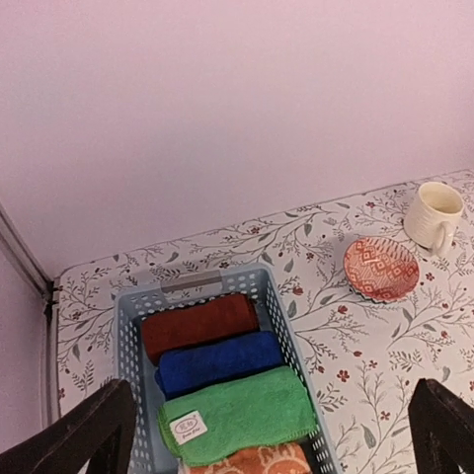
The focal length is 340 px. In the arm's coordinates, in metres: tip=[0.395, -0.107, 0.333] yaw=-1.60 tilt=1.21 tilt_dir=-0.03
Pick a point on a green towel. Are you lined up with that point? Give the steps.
Green towel: pixel (262, 409)
Spot straight below the gripper: (268, 466)
Error right in the image ~ -0.007 m
Error up in the image ~ 0.059 m
Image right, in the arm's axes = (cos(yaw), sin(yaw)) = (cos(-1.60), sin(-1.60)) = (-0.029, -1.000)
Image up, in the arm's axes = (-sin(yaw), cos(yaw)) = (1.000, -0.029)
Move = error right * image right + error up * image up = -0.007 * (-0.029, -1.000) + 0.059 * (1.000, -0.029) = (0.059, 0.005) m
New position = tip + move = (0.395, -0.107) + (0.059, 0.005) = (0.454, -0.102) m
Distance to move = sqrt(0.059**2 + 0.005**2) = 0.059 m
Lined up (within 0.02 m)? 0.059 >= 0.02, so no
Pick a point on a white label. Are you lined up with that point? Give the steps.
White label: pixel (186, 429)
Spot straight below the gripper: (268, 466)
Error right in the image ~ -0.082 m
Error up in the image ~ 0.033 m
Image right, in the arm's axes = (cos(yaw), sin(yaw)) = (cos(-1.60), sin(-1.60)) = (-0.029, -1.000)
Image up, in the arm's axes = (-sin(yaw), cos(yaw)) = (1.000, -0.029)
Move = error right * image right + error up * image up = -0.082 * (-0.029, -1.000) + 0.033 * (1.000, -0.029) = (0.035, 0.081) m
New position = tip + move = (0.395, -0.107) + (0.035, 0.081) = (0.430, -0.026) m
Distance to move = sqrt(0.035**2 + 0.081**2) = 0.088 m
Lined up (within 0.02 m)? 0.088 >= 0.02, so no
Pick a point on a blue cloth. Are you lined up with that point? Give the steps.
Blue cloth: pixel (188, 370)
Spot straight below the gripper: (268, 466)
Error right in the image ~ -0.092 m
Error up in the image ~ 0.105 m
Image right, in the arm's axes = (cos(yaw), sin(yaw)) = (cos(-1.60), sin(-1.60)) = (-0.029, -1.000)
Image up, in the arm's axes = (-sin(yaw), cos(yaw)) = (1.000, -0.029)
Move = error right * image right + error up * image up = -0.092 * (-0.029, -1.000) + 0.105 * (1.000, -0.029) = (0.108, 0.089) m
New position = tip + move = (0.395, -0.107) + (0.108, 0.089) = (0.503, -0.018) m
Distance to move = sqrt(0.108**2 + 0.089**2) = 0.140 m
Lined up (within 0.02 m)? 0.140 >= 0.02, so no
